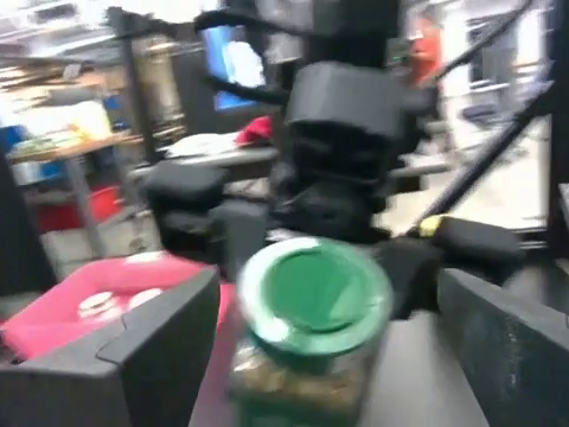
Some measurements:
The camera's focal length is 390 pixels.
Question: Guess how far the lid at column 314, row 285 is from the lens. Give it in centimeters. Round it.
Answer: 12 centimeters

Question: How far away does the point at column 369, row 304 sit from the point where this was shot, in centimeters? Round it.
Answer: 11 centimeters

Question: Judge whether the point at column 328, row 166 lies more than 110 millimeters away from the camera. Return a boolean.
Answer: true

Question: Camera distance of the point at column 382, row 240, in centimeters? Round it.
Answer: 20 centimeters

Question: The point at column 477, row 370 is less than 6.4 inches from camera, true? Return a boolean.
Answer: true

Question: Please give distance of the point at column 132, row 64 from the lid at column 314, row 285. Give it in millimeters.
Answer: 1024 millimeters

